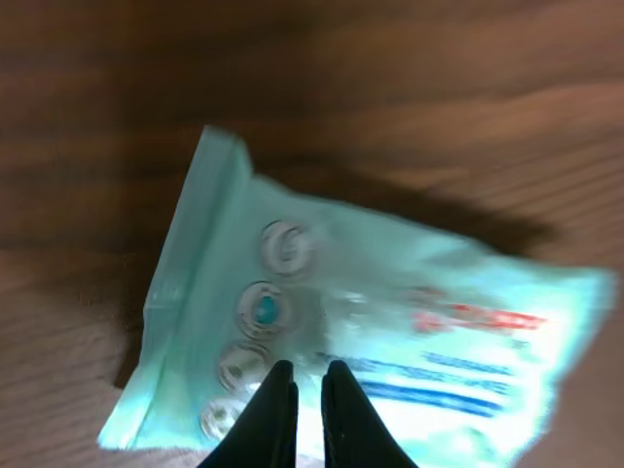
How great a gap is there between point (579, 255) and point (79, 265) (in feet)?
0.53

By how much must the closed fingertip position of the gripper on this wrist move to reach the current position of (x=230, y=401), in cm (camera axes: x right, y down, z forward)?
(-1.7, 0.6, 0.6)

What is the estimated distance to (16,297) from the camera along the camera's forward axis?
11.4 cm

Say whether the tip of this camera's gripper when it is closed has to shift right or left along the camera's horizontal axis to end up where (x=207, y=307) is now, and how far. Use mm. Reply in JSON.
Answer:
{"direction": "left", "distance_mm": 23}

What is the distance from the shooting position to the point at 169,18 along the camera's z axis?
11.3 cm

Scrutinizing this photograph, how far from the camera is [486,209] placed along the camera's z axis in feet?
0.45

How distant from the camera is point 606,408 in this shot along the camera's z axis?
157mm

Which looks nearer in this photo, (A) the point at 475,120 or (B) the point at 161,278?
(B) the point at 161,278

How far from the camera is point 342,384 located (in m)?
0.08

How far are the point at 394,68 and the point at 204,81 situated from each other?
5.6cm

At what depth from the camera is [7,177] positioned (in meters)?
0.11

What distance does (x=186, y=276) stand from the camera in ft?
0.35

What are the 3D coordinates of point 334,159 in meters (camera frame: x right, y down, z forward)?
(0.007, -0.022, 0.126)

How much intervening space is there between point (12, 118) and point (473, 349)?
0.438ft

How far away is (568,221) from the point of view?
145mm

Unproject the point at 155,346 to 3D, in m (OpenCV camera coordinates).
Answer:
(-0.040, 0.029, 0.107)

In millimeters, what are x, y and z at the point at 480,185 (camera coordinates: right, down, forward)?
(54, -16, 137)

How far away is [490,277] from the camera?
107 millimetres

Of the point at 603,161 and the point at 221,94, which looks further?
the point at 603,161

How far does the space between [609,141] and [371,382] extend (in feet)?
0.39

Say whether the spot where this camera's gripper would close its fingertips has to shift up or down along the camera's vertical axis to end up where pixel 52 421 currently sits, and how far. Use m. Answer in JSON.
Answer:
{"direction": "down", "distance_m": 0.021}

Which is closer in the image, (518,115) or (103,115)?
(103,115)

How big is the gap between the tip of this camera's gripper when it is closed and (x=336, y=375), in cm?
1.5

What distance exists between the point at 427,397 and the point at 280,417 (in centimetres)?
5.2

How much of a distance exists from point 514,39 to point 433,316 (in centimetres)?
9.4
